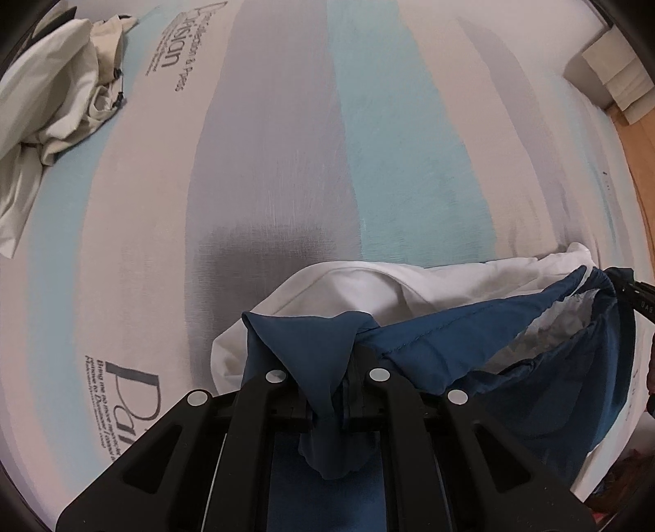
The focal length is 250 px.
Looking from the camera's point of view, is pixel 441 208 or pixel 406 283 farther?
pixel 441 208

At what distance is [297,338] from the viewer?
9.7 cm

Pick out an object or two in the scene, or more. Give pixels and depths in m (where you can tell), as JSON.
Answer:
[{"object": "striped bedsheet", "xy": [287, 143], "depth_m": 0.206}, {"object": "blue garment", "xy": [430, 340]}, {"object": "folded white garment", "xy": [409, 278], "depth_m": 0.159}]

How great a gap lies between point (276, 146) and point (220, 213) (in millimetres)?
77

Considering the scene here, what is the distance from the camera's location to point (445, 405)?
6.3 cm

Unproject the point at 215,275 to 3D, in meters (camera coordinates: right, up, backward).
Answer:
(-0.082, -0.004, -0.179)

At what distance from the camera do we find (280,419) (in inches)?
2.62

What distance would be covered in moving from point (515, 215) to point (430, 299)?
0.551ft

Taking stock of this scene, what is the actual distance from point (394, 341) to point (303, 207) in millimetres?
128

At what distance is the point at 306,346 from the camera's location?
9.4 cm

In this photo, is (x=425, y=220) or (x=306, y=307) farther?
(x=425, y=220)

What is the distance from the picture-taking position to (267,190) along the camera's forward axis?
7.70 inches

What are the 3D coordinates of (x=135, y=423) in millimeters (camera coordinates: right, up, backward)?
(-165, -133, -143)

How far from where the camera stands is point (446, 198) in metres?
0.21

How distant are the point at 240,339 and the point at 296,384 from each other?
0.275ft

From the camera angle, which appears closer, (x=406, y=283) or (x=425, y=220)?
(x=406, y=283)

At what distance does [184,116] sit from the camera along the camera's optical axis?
0.20m

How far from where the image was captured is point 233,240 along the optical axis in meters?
0.19
